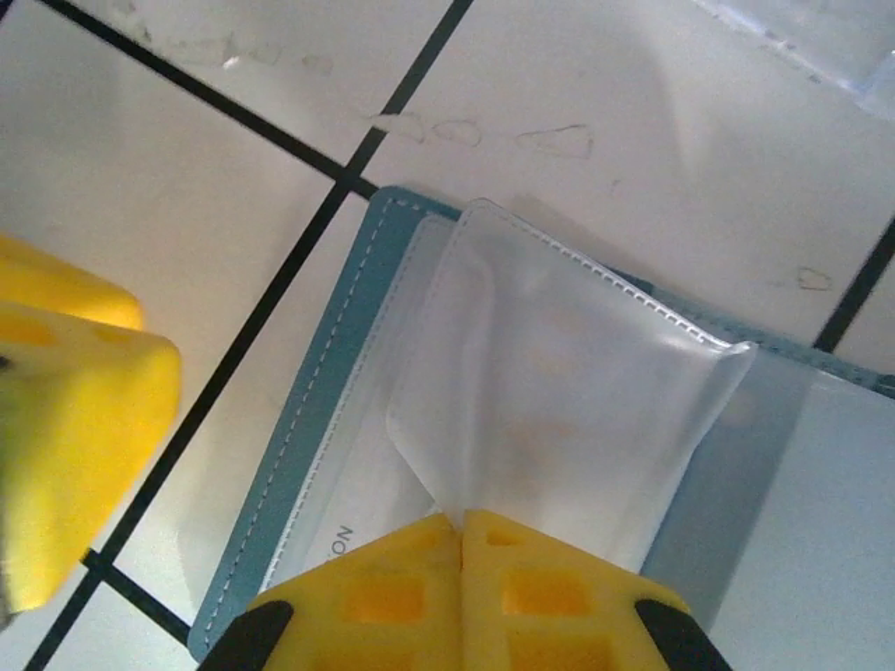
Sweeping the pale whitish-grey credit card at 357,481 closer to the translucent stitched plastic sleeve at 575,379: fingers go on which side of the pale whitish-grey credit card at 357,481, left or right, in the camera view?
left

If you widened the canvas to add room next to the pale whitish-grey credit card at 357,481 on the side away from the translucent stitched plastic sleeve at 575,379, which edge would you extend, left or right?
left

